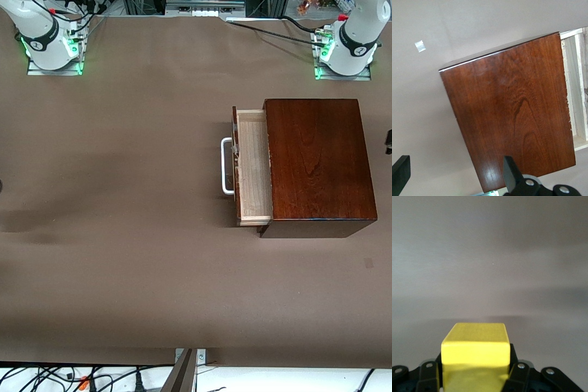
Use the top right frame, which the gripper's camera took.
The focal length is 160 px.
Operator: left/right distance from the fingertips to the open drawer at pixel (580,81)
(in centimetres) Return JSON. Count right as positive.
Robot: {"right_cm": 29.6}
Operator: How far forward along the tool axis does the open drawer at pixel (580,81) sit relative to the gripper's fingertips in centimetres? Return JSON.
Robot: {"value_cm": 24.3}
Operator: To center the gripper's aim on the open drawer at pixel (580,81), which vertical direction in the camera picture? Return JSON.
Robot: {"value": "up"}
